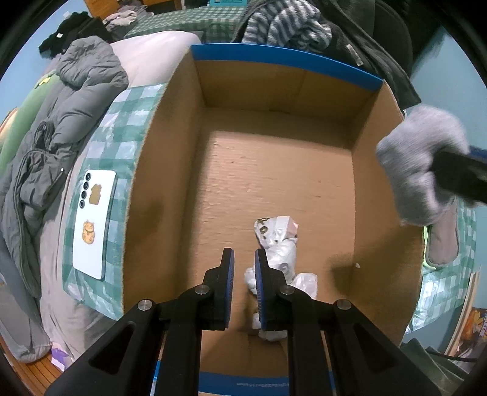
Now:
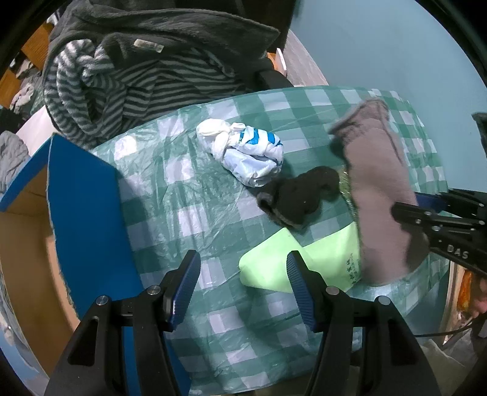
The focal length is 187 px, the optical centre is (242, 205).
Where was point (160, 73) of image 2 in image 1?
hidden
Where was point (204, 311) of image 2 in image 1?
hidden
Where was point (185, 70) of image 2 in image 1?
hidden
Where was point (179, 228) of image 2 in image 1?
hidden
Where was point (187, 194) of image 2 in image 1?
hidden
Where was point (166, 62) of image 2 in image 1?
hidden
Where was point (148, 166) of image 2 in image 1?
hidden
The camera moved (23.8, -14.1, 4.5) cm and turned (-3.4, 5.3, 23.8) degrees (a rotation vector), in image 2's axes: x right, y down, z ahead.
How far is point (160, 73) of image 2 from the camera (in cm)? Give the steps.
Same point in image 1: hidden, so can't triangulate
Depth ≈ 29.9 cm
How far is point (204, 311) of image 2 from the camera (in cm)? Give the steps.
Same point in image 1: hidden, so can't triangulate
Depth ≈ 17.9 cm
